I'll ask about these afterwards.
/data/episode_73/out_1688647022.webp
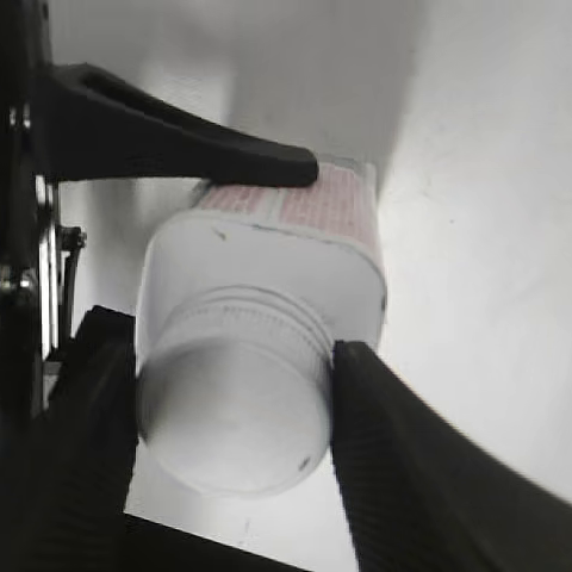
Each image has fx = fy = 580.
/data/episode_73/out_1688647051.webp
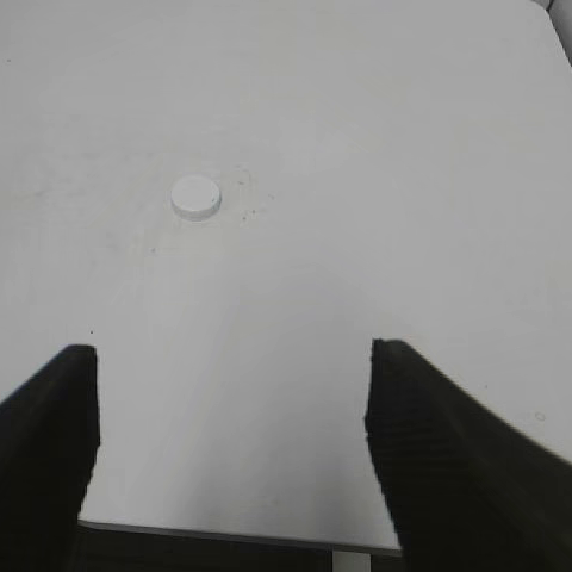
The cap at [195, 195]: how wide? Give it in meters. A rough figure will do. 0.04 m
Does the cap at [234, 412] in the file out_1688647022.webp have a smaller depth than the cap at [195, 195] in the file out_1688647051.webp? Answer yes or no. Yes
